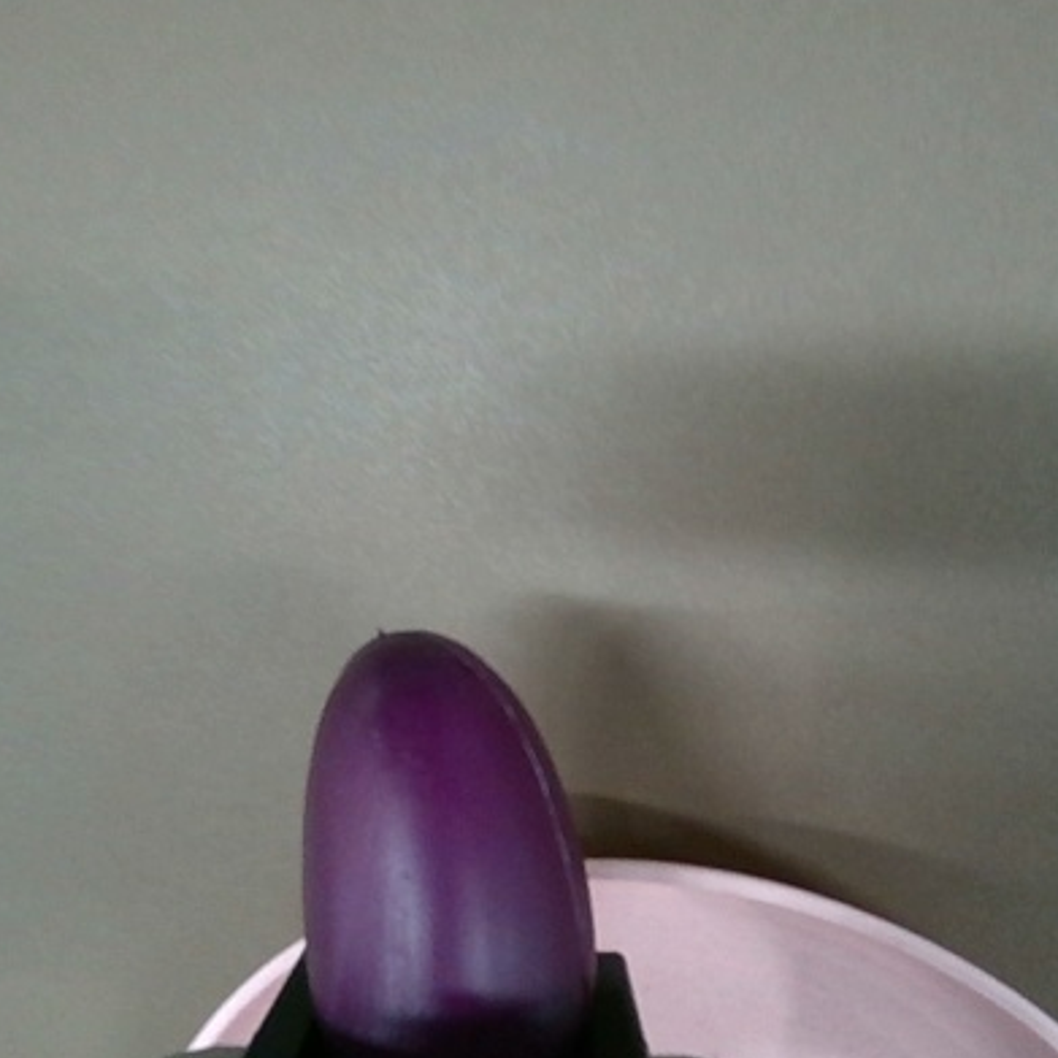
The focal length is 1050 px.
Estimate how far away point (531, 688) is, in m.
0.19
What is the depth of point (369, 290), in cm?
18.4
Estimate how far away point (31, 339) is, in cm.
20.0
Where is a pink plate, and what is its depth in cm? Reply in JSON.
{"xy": [786, 986], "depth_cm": 17.9}
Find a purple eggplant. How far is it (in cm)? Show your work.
Location: (445, 872)
Opposite edges: (309, 961), (593, 961)
Apparent size = 593 - 309 = 284 px
Real size ≈ 3.5 cm
Distance from the camera = focal length * real size / apparent size = 1050 * 3.5 / 284 = 12.9 cm
